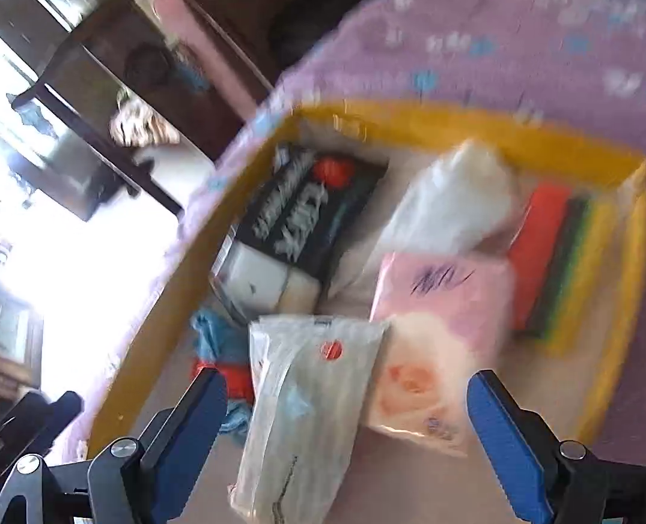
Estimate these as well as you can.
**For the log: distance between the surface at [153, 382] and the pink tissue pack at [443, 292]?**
20 cm

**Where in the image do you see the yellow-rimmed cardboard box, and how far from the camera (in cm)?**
[473, 117], 17 cm

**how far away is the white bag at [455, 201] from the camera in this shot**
17 cm

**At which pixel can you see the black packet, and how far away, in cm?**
[310, 213], 20 cm

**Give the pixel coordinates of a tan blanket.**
can't see any tan blanket

